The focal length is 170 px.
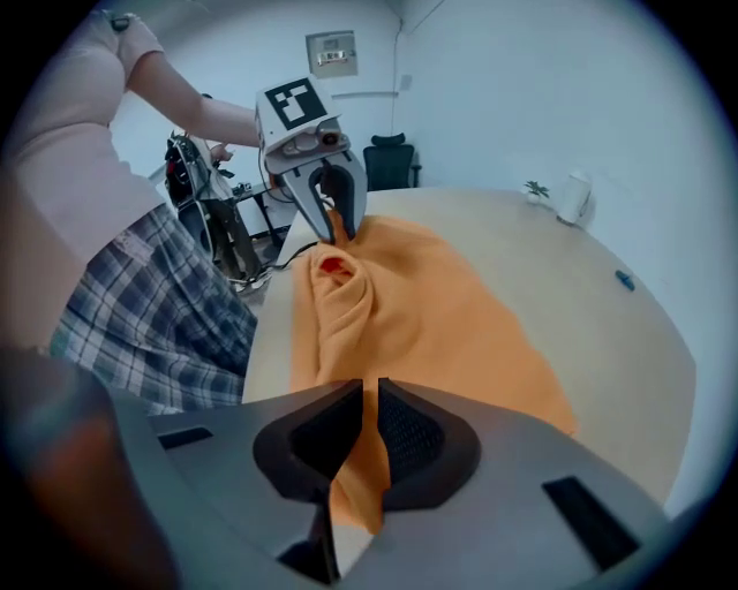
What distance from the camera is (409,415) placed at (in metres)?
0.072

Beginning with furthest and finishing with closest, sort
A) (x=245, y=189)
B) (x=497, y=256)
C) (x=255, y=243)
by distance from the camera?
(x=255, y=243), (x=245, y=189), (x=497, y=256)

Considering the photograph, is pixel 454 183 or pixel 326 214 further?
pixel 454 183

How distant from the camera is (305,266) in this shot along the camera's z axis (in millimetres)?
210

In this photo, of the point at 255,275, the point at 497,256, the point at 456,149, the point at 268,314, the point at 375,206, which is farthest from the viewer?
the point at 255,275

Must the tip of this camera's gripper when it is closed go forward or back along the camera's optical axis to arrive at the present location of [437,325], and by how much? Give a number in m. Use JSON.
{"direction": "forward", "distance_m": 0.063}

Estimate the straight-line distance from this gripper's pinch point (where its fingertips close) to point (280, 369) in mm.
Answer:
113

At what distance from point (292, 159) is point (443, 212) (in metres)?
0.374

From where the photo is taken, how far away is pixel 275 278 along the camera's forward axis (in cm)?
27.1

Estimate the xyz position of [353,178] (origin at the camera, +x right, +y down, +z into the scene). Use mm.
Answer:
(-20, -142, 188)

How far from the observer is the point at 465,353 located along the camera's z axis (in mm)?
150

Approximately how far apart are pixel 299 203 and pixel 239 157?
7.318 ft

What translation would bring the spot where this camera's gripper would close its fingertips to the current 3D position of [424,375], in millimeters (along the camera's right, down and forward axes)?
(55, 16, 33)

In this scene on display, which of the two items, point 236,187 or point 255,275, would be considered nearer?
point 236,187

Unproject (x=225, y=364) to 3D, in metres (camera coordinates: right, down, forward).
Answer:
(-0.261, 0.126, 0.250)

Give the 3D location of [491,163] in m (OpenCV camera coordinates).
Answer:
(0.686, -0.746, 0.721)

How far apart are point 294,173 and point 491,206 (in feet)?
1.847

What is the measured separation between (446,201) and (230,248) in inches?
63.36

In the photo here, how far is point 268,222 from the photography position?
1.638m

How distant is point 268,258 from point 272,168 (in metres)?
1.790

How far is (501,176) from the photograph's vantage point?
0.699 meters

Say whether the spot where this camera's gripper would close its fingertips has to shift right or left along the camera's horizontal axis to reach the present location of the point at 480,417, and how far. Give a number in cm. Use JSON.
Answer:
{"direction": "right", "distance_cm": 5.1}

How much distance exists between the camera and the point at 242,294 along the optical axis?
1.398 metres

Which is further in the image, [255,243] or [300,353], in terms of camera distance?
[255,243]

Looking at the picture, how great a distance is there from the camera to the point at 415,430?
6.7 cm

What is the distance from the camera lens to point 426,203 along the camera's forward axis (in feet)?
1.479

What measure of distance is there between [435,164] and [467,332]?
1690mm
